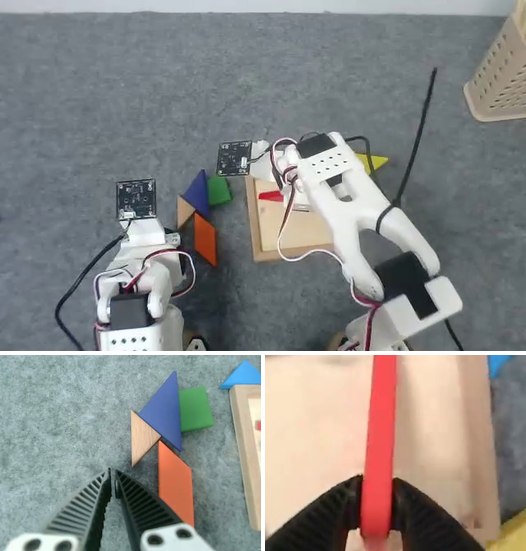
the surface at (438, 430) vs the surface at (372, 534) nearer: the surface at (372, 534)
foreground pick, the surface at (387, 467) vs the surface at (525, 416): the surface at (387, 467)
the surface at (511, 516) minus the surface at (305, 398) depth: 0.055 m
the surface at (282, 380) observed depth: 0.130 m
3D dist the surface at (525, 416) to the surface at (438, 430): 0.045 m
dist the surface at (387, 467) to the surface at (372, 534): 0.022 m
